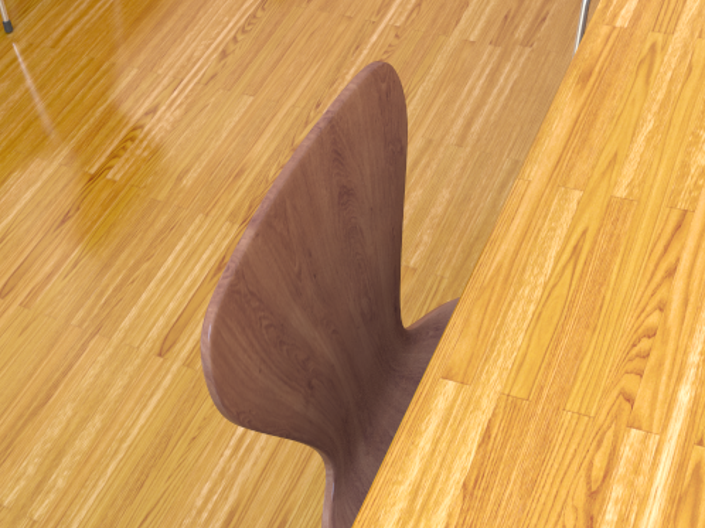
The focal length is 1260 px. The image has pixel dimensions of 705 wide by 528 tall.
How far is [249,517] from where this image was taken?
1651mm

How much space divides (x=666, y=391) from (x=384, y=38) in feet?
4.93

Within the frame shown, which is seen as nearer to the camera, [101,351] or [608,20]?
[608,20]

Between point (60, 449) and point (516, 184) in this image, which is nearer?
point (516, 184)

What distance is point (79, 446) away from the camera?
1759 millimetres

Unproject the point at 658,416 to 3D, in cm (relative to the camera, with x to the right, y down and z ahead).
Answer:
(23, 11, 95)

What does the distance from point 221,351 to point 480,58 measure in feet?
4.72

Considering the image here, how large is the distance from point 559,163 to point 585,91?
11 centimetres

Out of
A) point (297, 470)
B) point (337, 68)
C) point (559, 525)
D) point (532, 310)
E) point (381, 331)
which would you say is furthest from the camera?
point (337, 68)

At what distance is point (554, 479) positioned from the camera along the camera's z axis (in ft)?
3.03

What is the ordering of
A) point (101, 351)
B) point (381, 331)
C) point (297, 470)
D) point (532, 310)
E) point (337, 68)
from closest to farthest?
point (532, 310) → point (381, 331) → point (297, 470) → point (101, 351) → point (337, 68)

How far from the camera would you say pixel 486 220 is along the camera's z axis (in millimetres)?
1990

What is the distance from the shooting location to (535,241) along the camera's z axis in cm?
109

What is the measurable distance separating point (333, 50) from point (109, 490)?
1.01 m

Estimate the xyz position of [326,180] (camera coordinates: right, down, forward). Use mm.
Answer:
(-23, -74, 1111)

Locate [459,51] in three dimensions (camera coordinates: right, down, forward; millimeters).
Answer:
(198, -393, 2310)

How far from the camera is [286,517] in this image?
1.65 metres

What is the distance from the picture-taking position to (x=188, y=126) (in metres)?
2.24

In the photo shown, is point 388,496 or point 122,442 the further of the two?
point 122,442

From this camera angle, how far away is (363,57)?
2.33 m

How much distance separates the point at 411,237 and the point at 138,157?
54 centimetres

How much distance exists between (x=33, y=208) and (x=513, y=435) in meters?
1.37

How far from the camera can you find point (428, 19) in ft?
7.86
